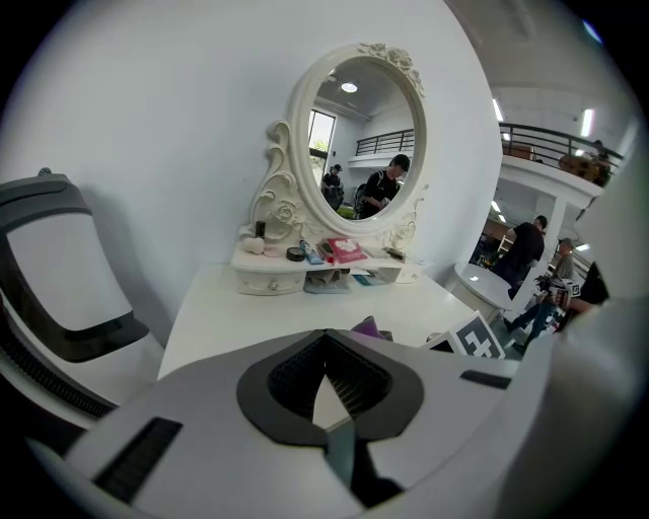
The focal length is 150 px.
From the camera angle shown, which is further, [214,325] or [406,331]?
[406,331]

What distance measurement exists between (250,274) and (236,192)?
0.229m

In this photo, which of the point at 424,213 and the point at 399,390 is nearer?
the point at 399,390

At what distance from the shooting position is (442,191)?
644 millimetres

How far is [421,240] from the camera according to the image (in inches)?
29.70

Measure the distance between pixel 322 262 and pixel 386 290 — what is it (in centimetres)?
27.8

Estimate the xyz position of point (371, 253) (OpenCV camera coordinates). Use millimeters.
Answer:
(169, -15, 529)

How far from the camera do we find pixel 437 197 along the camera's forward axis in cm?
65.0

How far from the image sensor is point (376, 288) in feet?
1.685

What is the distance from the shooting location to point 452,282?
1200mm

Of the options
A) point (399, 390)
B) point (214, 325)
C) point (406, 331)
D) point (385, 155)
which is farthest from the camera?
point (385, 155)

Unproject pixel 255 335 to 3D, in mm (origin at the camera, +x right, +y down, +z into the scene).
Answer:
(-136, 151, 268)

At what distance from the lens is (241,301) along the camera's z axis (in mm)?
330

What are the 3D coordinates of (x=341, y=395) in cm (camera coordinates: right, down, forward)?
(1.2, 9.7, 8.6)

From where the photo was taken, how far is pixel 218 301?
30.8 centimetres

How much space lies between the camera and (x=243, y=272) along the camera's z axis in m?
0.319

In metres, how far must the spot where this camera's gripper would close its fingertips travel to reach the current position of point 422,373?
0.068

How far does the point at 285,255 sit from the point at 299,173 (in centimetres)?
21.3

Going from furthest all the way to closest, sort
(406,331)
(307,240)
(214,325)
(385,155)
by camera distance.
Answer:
(385,155) > (307,240) > (406,331) > (214,325)

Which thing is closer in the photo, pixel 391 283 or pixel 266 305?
pixel 266 305

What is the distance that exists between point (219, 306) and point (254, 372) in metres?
0.321

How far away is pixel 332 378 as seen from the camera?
9.4 centimetres

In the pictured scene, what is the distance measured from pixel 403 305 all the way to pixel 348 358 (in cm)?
46.2

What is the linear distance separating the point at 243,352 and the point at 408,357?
3.51 inches

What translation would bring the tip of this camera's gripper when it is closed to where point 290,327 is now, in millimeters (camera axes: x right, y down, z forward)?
(-79, 95, 195)

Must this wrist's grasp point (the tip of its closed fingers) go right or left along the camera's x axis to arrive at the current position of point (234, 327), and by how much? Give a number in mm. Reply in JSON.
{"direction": "left", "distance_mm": 187}

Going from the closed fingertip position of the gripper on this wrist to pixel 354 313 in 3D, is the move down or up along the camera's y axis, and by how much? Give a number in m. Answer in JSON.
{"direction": "down", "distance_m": 0.093}
